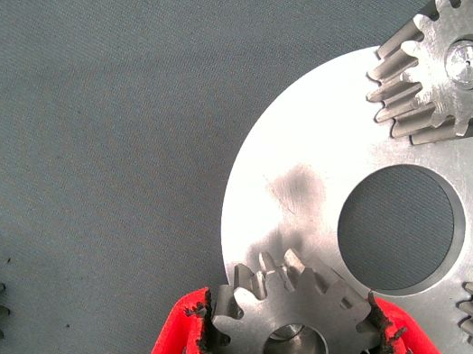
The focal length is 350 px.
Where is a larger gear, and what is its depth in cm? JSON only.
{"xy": [290, 317], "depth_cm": 8.0}
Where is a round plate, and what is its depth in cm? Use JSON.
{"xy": [316, 143], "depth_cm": 13.5}
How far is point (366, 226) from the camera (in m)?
0.145
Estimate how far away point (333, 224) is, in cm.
14.0
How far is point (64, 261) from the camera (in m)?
0.141
